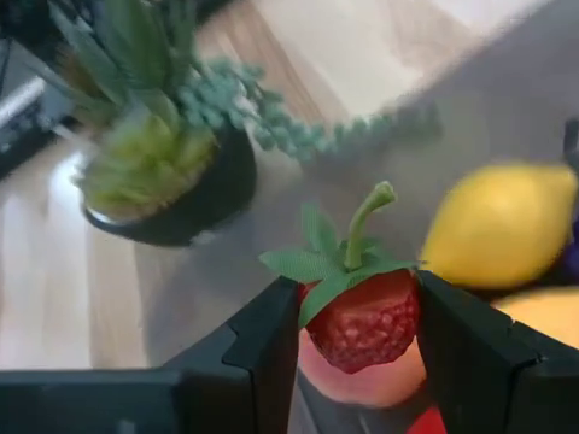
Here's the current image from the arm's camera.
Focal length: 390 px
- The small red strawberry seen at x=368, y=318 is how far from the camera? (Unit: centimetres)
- Roughly 8.6 cm from the viewpoint.
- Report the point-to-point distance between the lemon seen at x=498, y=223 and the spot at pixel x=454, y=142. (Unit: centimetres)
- 8.4 cm
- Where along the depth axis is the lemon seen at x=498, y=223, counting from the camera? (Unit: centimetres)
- Around 12.8 cm.
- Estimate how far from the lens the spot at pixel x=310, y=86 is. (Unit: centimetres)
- Approximately 27.5 cm.
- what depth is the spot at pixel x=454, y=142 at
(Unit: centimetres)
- 20.0 cm, roughly.
